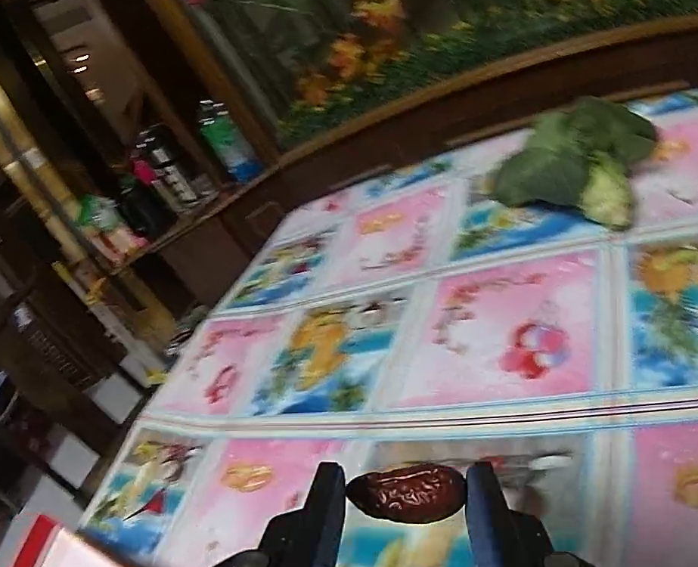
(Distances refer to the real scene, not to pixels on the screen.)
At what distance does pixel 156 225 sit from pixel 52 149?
78.4 centimetres

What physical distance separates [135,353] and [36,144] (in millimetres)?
1165

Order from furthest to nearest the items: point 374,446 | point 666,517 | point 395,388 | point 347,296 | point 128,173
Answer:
point 128,173 → point 347,296 → point 395,388 → point 374,446 → point 666,517

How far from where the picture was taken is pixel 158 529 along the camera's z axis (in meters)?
0.308

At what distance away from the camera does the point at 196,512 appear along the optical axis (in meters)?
0.299

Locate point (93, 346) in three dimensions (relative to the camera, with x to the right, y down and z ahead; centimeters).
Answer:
(-206.2, 42.0, 331.5)

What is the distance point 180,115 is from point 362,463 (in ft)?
5.136

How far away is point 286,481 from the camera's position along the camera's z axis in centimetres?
27.5

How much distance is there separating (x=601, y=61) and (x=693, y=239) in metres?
0.915

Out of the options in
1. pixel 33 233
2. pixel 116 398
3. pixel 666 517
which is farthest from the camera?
pixel 33 233

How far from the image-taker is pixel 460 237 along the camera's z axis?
0.400 meters

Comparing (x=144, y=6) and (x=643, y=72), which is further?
(x=144, y=6)

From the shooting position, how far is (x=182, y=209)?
71.28 inches

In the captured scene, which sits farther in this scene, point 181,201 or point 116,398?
point 116,398

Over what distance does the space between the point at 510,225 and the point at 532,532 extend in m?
0.325

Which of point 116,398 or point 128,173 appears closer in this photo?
point 128,173

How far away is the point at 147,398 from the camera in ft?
4.191

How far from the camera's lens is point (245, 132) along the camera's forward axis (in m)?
1.459

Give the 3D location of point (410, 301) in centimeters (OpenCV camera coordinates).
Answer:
(4.8, 1.4, 36.1)

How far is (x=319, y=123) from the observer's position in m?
1.397

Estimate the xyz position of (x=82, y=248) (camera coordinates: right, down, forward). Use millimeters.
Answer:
(-1364, -229, 2111)

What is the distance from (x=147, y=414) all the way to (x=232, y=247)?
3.847 ft

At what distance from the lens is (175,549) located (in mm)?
280
